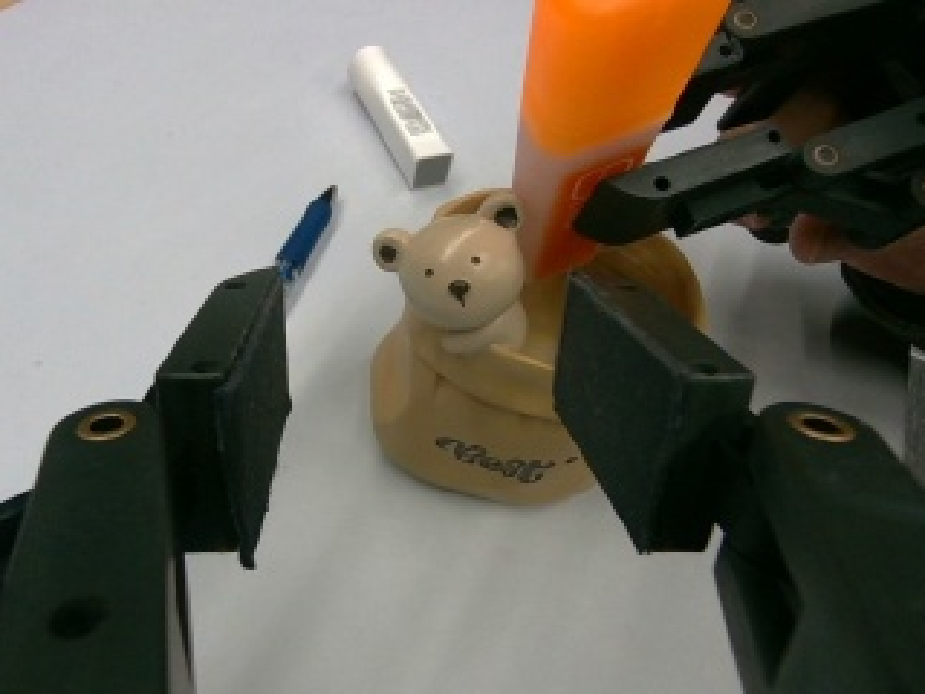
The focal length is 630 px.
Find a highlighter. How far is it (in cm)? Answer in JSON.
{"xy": [596, 99], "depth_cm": 11.0}
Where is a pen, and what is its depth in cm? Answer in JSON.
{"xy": [307, 235], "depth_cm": 26.4}
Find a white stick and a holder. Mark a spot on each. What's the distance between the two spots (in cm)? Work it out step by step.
White stick: at (397, 117), depth ≈ 30.0 cm
Holder: at (475, 383), depth ≈ 15.9 cm
Difference across the image ≈ 12.0 cm
Depth difference = 30.0 − 15.9 = 14.1 cm
Total distance = √(difference across the image² + depth difference²) = √(12.0² + 14.1²) = 18.5 cm
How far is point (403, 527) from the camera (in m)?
0.201
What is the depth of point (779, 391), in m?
0.245
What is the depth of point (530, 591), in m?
0.192
